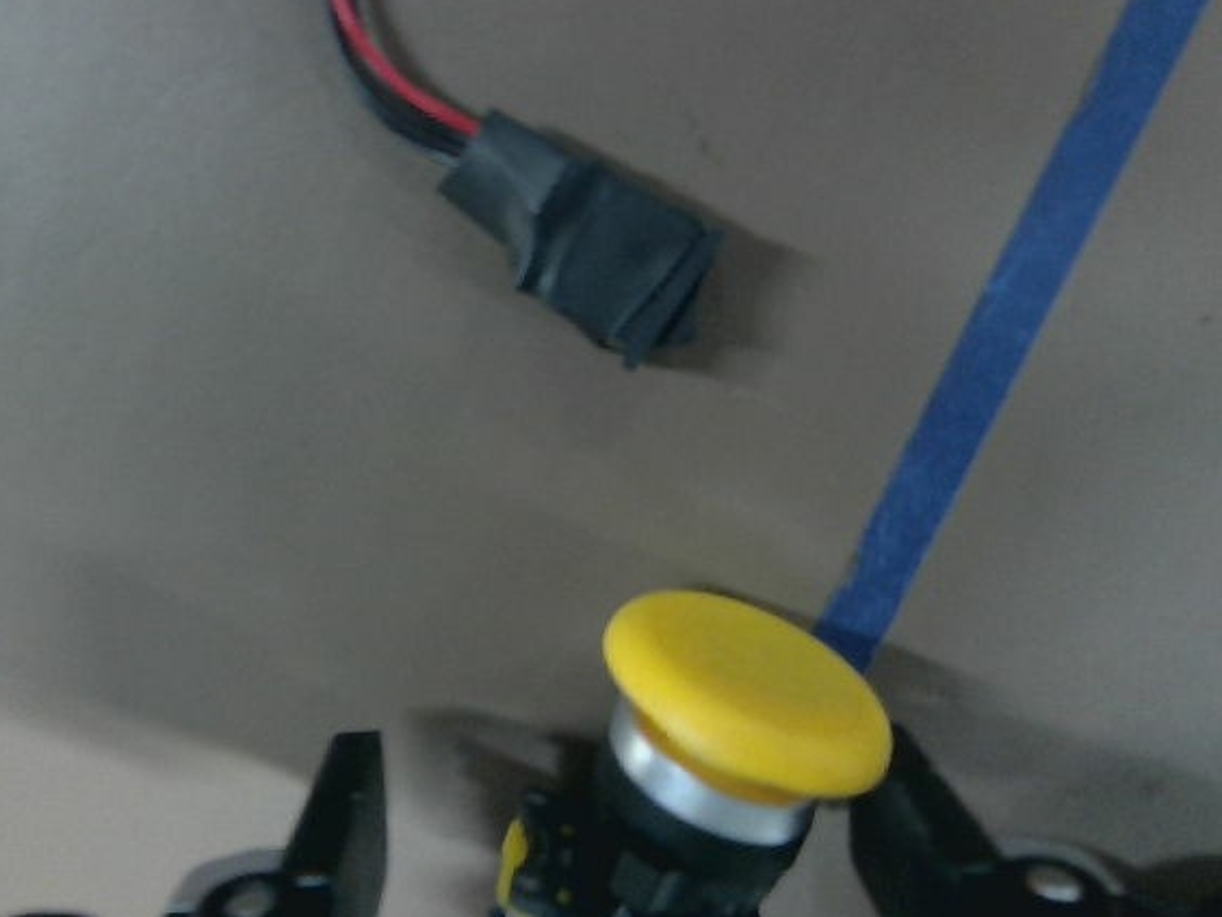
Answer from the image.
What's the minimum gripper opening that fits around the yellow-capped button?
For the yellow-capped button, the width is 4cm.

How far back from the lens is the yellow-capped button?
The yellow-capped button is at a depth of 12cm.

